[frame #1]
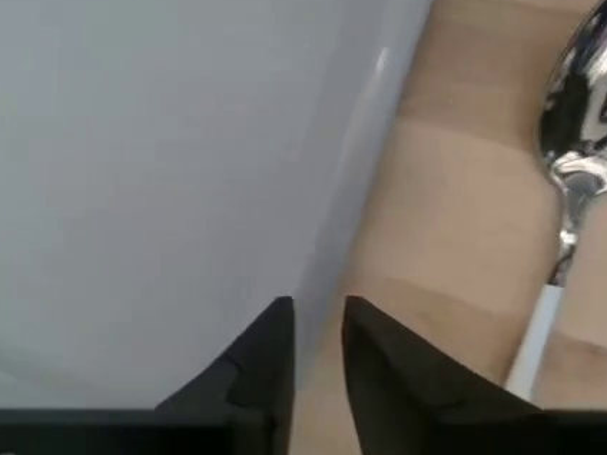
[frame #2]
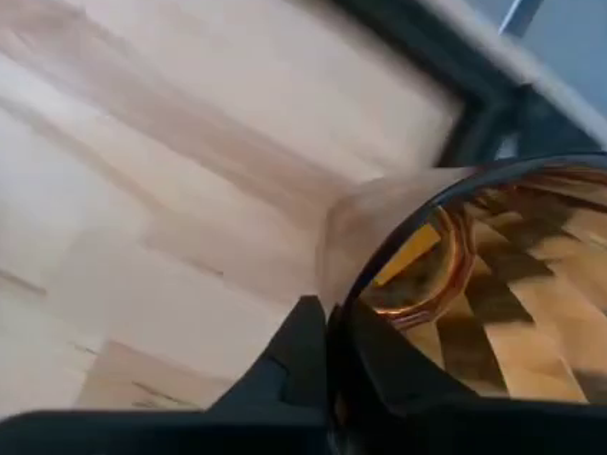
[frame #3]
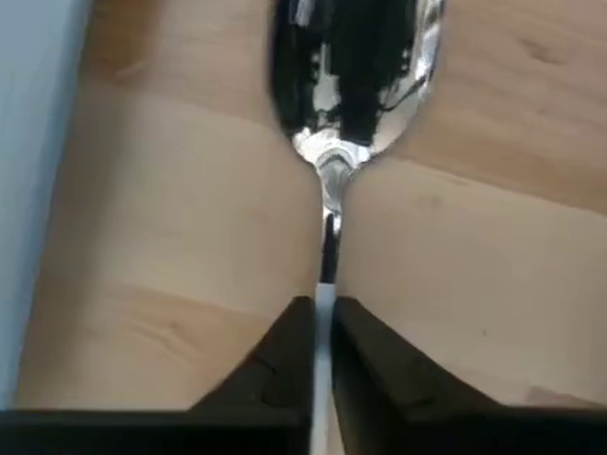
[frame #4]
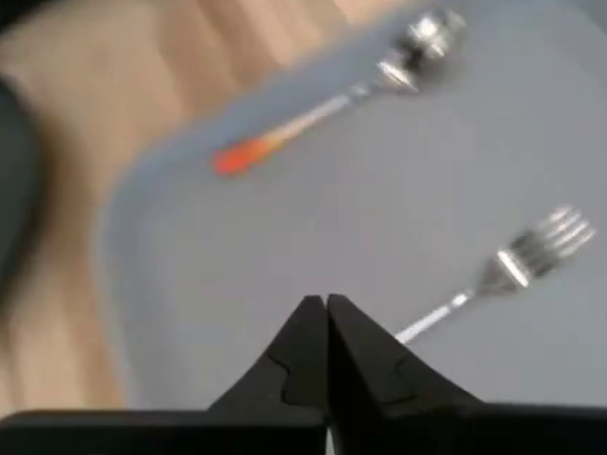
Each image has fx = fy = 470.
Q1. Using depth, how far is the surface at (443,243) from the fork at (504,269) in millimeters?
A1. Estimated: 33 mm.

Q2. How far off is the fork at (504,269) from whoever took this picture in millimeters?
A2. Around 246 mm.

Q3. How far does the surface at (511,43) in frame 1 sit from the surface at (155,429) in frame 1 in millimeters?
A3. Roughly 134 mm in a straight line.

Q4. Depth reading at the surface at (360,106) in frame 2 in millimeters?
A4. The surface at (360,106) in frame 2 sits about 242 mm away.

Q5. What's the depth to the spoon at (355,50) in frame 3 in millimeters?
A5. About 103 mm.

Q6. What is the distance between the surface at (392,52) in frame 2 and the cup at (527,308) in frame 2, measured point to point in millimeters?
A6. I get 158 mm.

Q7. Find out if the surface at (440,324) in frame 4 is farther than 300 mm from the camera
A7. No

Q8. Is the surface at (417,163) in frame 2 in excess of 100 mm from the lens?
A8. Yes

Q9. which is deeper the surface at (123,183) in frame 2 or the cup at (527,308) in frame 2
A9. The surface at (123,183) in frame 2 is further.

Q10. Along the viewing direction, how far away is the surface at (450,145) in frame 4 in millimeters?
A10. Estimated at 275 mm.

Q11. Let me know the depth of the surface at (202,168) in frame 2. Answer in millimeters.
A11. 215 mm or so.

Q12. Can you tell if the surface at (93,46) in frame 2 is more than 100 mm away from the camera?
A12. Yes

